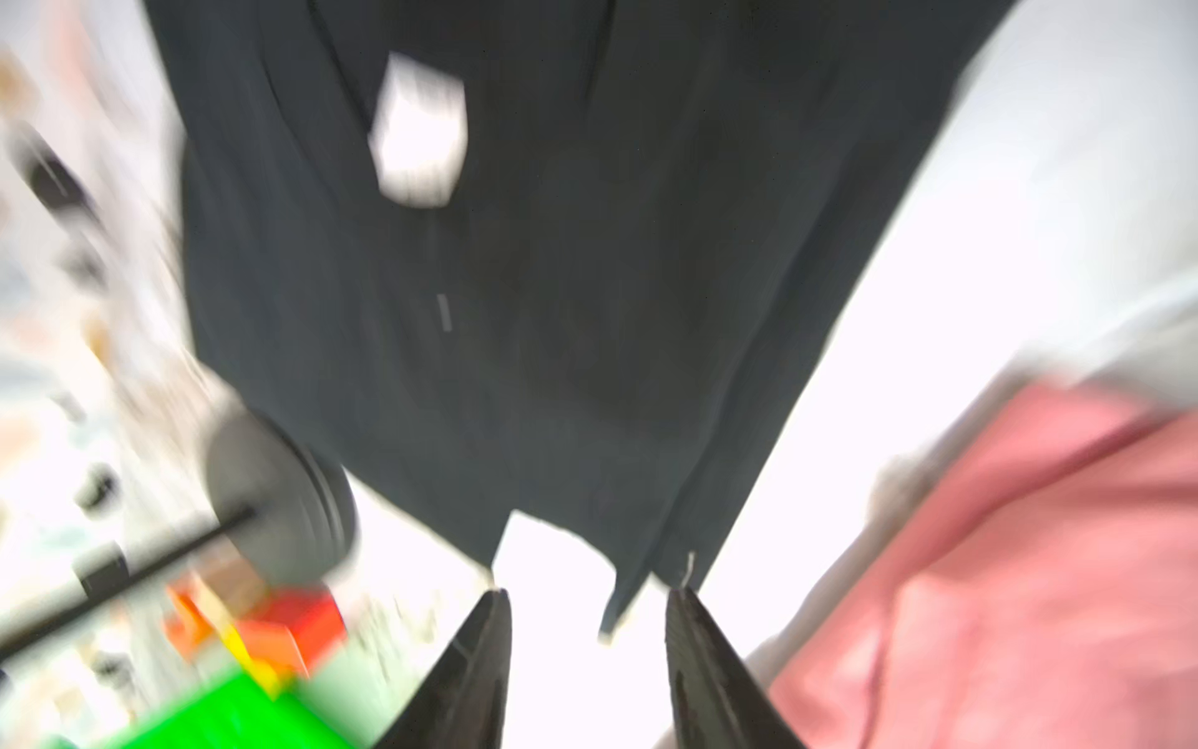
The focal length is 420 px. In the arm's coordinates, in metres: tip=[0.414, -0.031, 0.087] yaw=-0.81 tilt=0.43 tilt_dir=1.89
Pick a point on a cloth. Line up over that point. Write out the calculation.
Cloth: at (1012, 630)
Going straight down, the gripper lands at: (656, 484)
Error right in the picture ≈ 0.099 m
Error up in the picture ≈ -0.017 m
Picture right, in the arm's axes = (cos(yaw), sin(yaw)) = (cos(-0.81), sin(-0.81)) = (0.689, -0.724)
Picture up, in the arm's axes = (-sin(yaw), cos(yaw)) = (0.724, 0.689)
Move = error right · picture right + error up · picture up = 0.099 · (0.689, -0.724) + (-0.017) · (0.724, 0.689) = (0.056, -0.083) m
Target = tip + move = (0.414, -0.031) + (0.056, -0.083) = (0.470, -0.114) m
Distance to move = √(0.056² + (-0.083)²) = 0.100 m
Lined up before the move (within 0.02 m)? 0.100 ≥ 0.02, so no
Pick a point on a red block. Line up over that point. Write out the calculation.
Red block: at (293, 630)
Going straight down, the gripper lands at: (656, 484)
Error right in the picture ≈ -0.207 m
Error up in the picture ≈ -0.132 m
Picture right, in the arm's axes = (cos(yaw), sin(yaw)) = (cos(-0.81), sin(-0.81)) = (0.689, -0.724)
Picture up, in the arm's axes = (-sin(yaw), cos(yaw)) = (0.724, 0.689)
Move = error right · picture right + error up · picture up = -0.207 · (0.689, -0.724) + (-0.132) · (0.724, 0.689) = (-0.238, 0.059) m
Target = tip + move = (0.414, -0.031) + (-0.238, 0.059) = (0.176, 0.028) m
Distance to move = √((-0.238)² + 0.059²) = 0.245 m
Lined up before the move (within 0.02 m)? 0.245 ≥ 0.02, so no
